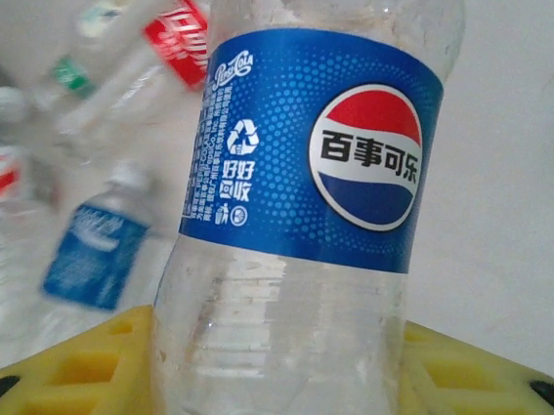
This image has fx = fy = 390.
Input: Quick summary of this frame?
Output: A yellow gripper holds a clear, empty-looking plastic bottle with a blue label, with more plastic bottles lying blurred on a pale surface behind it.
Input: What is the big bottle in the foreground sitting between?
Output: It is between the two yellow gripper fingers.
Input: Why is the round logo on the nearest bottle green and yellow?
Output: It isn't; it's red, white and blue.
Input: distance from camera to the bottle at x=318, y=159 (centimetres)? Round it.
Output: 7
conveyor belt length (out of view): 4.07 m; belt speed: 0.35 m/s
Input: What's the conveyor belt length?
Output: 4.07 m
